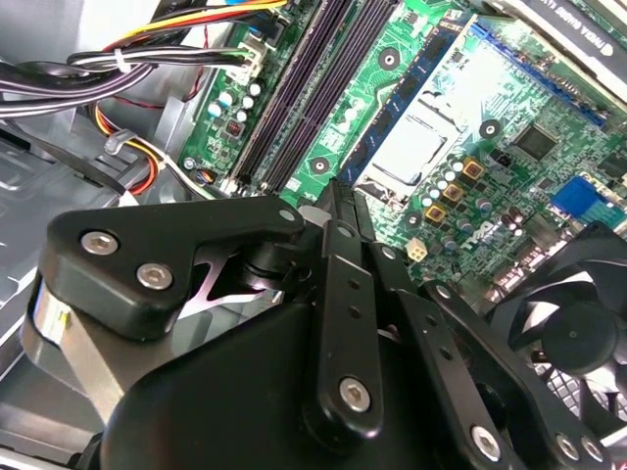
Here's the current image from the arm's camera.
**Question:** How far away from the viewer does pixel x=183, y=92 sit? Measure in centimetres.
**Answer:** 24.2 centimetres

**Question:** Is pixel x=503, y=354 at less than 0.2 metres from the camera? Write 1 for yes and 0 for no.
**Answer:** 1

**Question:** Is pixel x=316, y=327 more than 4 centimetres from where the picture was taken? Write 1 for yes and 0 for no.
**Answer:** 1

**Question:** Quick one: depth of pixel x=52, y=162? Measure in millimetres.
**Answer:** 265 millimetres

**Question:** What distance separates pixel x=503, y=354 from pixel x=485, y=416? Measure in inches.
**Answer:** 1.4 inches

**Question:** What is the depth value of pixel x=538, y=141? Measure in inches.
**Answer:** 9.2 inches

